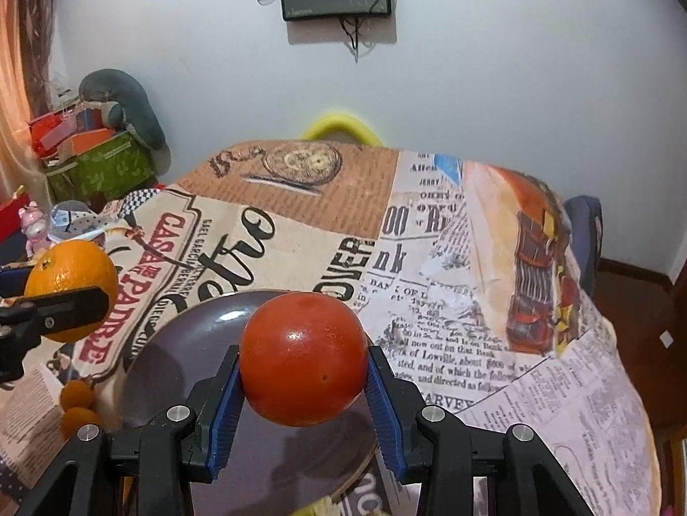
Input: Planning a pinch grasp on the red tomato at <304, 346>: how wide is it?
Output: ~4 cm.
